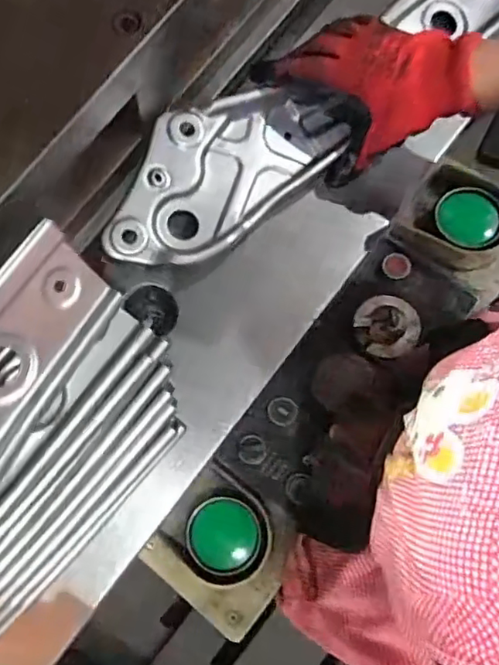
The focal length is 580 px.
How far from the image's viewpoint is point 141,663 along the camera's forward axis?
1323 mm

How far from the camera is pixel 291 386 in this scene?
605 mm

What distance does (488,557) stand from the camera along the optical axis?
22.9 cm

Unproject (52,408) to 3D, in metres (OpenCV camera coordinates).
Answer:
(-0.126, 0.049, 0.363)

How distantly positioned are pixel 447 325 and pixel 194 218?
0.318 metres

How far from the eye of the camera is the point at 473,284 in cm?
65.0

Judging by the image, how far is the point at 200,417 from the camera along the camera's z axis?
0.477 metres

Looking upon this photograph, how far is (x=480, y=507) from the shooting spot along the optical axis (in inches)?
9.59

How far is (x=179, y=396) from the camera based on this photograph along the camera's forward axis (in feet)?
1.560

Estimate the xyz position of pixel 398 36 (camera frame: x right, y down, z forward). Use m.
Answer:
(0.110, -0.222, 0.448)

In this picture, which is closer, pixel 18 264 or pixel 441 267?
pixel 18 264

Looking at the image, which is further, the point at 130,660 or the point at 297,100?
the point at 130,660

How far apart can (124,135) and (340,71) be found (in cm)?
17.4

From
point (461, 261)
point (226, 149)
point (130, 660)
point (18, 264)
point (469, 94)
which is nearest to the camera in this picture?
point (18, 264)

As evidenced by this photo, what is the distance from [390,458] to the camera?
1.291 feet

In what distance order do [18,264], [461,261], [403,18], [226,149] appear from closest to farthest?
[18,264]
[226,149]
[403,18]
[461,261]

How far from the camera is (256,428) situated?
1.943ft

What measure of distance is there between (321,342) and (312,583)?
239mm

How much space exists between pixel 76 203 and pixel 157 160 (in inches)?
3.01

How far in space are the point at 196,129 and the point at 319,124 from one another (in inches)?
4.20

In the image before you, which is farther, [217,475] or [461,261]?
[461,261]

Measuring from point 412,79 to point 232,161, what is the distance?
0.146m

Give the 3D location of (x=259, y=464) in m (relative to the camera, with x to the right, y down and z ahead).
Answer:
(0.009, 0.133, 0.585)
